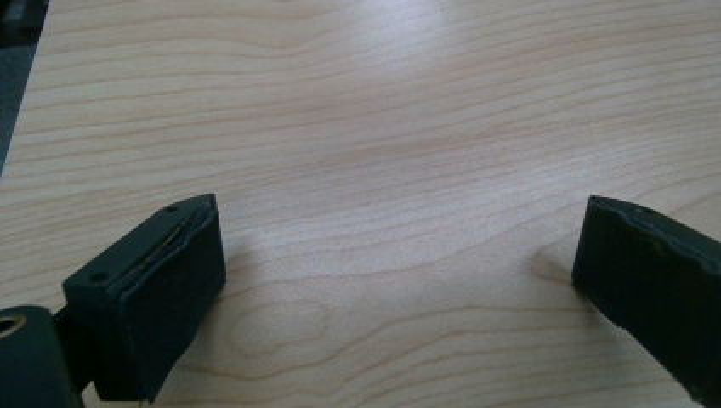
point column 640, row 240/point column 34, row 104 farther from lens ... point column 34, row 104
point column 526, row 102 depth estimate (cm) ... 12
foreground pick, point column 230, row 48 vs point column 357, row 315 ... point column 357, row 315
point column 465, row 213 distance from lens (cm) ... 11
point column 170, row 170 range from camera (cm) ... 11
